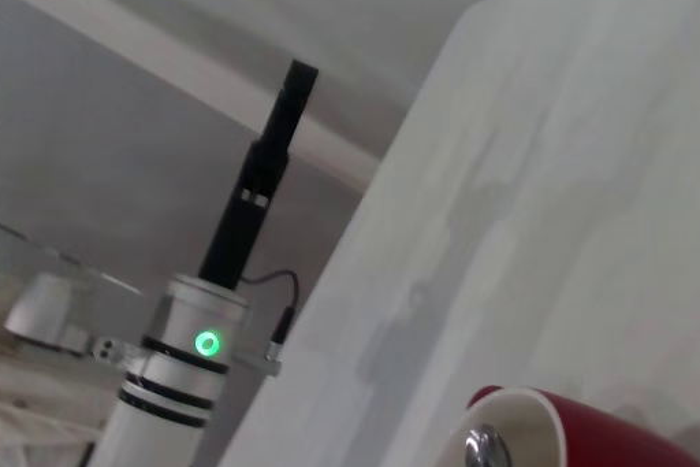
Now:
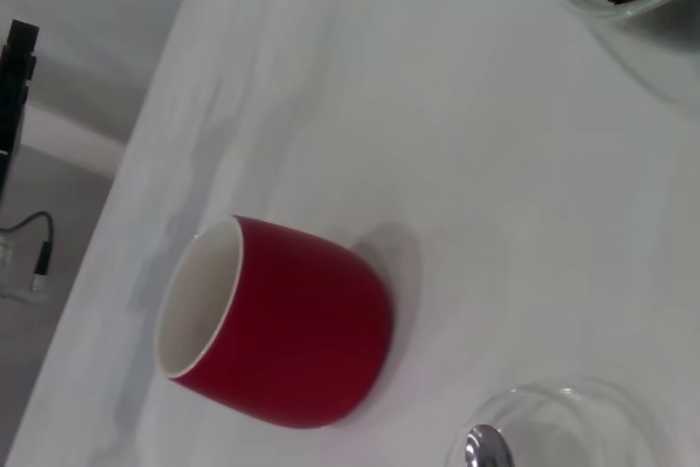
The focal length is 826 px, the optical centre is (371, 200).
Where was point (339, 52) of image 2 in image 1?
[671, 142]
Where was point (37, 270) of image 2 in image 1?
[274, 337]
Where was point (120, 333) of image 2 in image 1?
[346, 402]
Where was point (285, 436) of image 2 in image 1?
out of view
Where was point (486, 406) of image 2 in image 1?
out of view
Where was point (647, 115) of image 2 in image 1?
out of view
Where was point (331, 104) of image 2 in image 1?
[654, 211]
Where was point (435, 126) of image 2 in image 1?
out of view
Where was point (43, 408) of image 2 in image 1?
[254, 450]
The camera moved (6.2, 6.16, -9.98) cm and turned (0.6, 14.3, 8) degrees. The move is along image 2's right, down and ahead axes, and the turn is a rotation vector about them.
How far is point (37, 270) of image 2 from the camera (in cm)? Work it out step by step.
In image 1: (274, 337)
Lens distortion: small
Without the rotation = (274, 337) rotated by (-0.6, -14.3, -8) degrees = (77, 382)
Parallax in y = 382 - 270 = 112 px
Pixels from centre = 382 - 200 = 182 px
Depth = (focal length × move down - pixels from centre × move ahead) / parallax = (826 × 6.16 - 182 × (-9.98)) / 112 = (5088.16 - (-1816.36)) / 112 = 6904.52 / 112 = 61.6 cm
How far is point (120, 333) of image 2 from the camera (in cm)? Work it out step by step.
In image 1: (346, 402)
Lens distortion: small
Without the rotation = (346, 402) rotated by (-0.6, -14.3, -8) degrees = (165, 435)
Parallax in y = 435 - 333 = 102 px
Pixels from centre = 435 - 200 = 235 px
Depth = (focal length × move down - pixels from centre × move ahead) / parallax = (826 × 6.16 - 235 × (-9.98)) / 102 = (5088.16 - (-2345.3)) / 102 = 7433.46 / 102 = 72.9 cm
